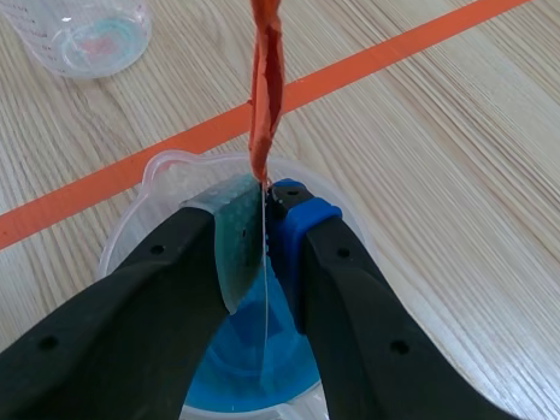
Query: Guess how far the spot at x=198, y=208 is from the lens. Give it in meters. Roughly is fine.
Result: 0.10
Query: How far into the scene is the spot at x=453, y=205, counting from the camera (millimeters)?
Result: 267
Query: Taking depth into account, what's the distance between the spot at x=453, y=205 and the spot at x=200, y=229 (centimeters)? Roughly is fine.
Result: 21
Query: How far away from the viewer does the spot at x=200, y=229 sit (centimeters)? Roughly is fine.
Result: 10
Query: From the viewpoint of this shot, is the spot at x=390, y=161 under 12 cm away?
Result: Nope.
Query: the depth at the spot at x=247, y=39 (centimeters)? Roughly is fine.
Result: 32
